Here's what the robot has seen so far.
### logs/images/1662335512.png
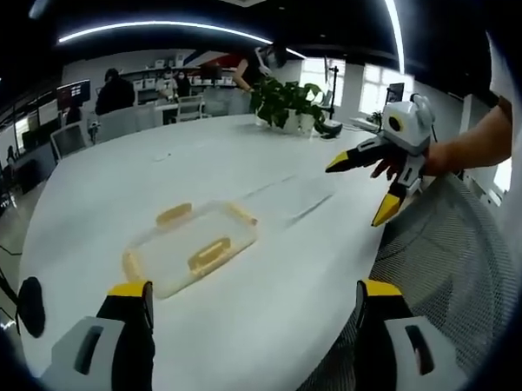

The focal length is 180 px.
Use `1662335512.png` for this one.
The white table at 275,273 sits 203 mm from the camera.
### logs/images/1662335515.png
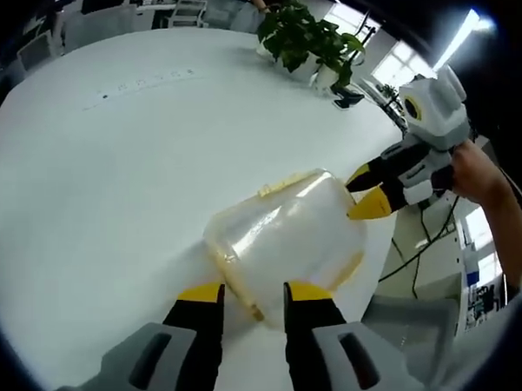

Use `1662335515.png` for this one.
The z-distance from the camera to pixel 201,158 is 236 mm.
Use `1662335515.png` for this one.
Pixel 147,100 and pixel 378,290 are 1931 mm apart.
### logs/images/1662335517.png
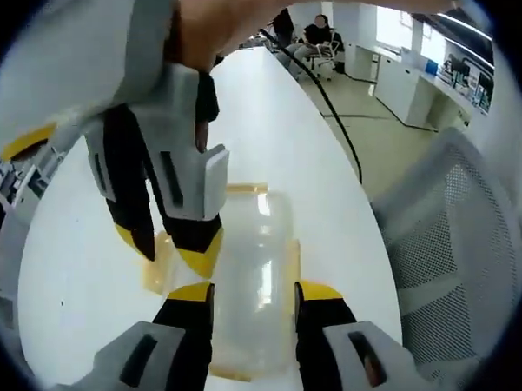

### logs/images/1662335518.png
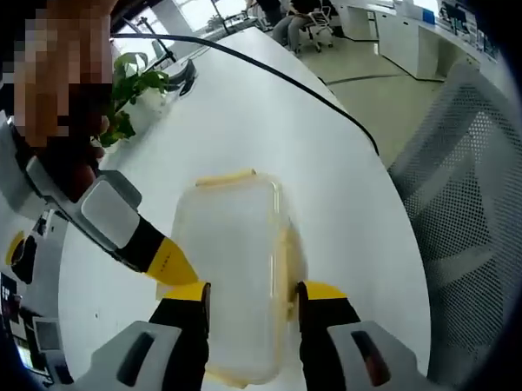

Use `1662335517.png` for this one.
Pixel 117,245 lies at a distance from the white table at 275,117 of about 403 mm.
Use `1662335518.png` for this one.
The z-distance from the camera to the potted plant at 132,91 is 375 mm.
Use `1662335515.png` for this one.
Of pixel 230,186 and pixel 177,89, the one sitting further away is pixel 177,89.
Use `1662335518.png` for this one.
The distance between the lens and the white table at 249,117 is 316 mm.
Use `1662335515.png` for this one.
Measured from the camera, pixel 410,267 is 1616 mm away.
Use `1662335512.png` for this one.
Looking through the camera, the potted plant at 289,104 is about 750 mm away.
